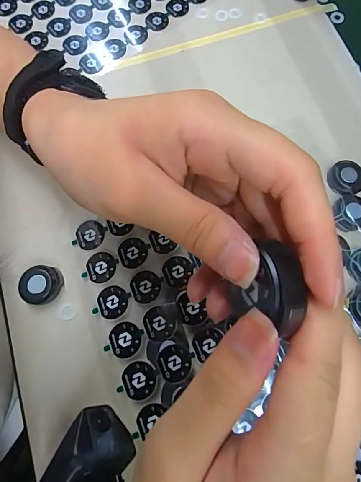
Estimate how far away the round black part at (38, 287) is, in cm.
26.0
